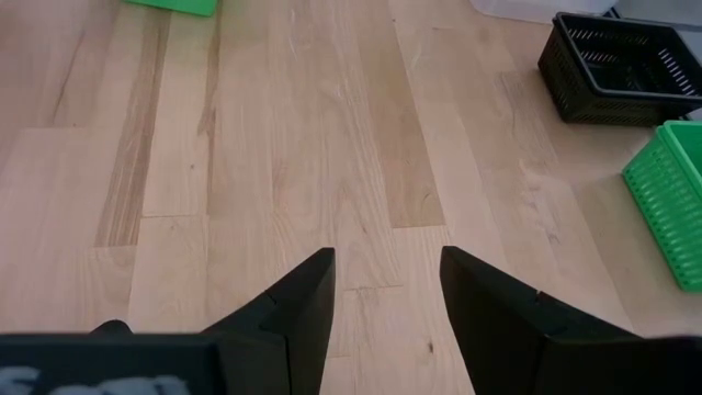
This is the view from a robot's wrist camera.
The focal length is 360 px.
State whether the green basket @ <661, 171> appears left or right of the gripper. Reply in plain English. The green basket @ <661, 171> is positioned to the gripper's right.
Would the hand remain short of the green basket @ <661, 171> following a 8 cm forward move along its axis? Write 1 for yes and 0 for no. 1
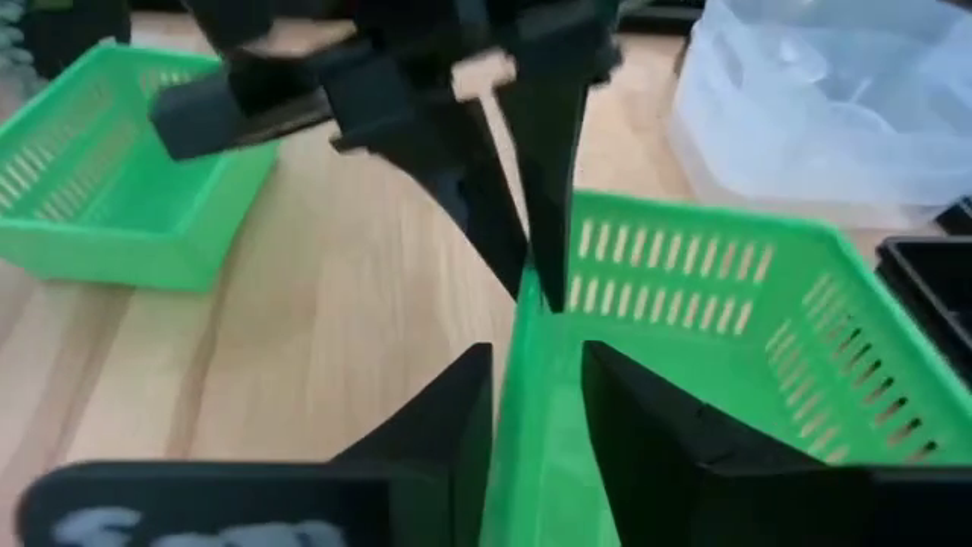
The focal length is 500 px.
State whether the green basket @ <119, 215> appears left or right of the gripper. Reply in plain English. The green basket @ <119, 215> is positioned to the gripper's left.
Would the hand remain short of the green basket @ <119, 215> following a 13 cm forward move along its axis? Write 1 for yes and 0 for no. 1
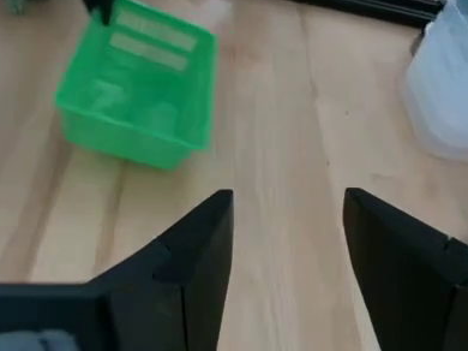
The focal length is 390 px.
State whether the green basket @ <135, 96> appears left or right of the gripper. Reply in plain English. The green basket is positioned to the gripper's left.
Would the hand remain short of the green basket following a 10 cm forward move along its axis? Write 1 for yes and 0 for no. 1
